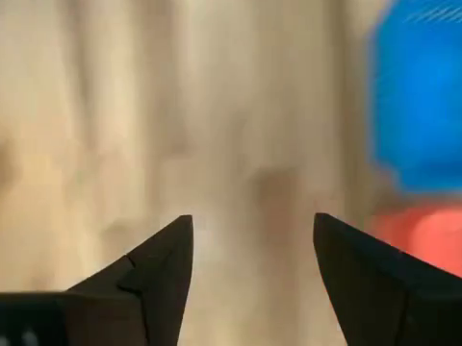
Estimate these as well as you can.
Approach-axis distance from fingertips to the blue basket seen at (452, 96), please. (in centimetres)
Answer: 15.7 cm
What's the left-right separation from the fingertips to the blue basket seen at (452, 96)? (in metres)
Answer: right by 0.169 m
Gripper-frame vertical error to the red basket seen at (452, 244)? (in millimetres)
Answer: down by 89 mm
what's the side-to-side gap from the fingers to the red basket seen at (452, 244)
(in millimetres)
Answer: right by 175 mm
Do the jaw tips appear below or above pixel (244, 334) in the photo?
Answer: above
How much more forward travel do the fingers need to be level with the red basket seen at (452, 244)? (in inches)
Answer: 4.9 in
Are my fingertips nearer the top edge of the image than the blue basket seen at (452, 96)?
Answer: no
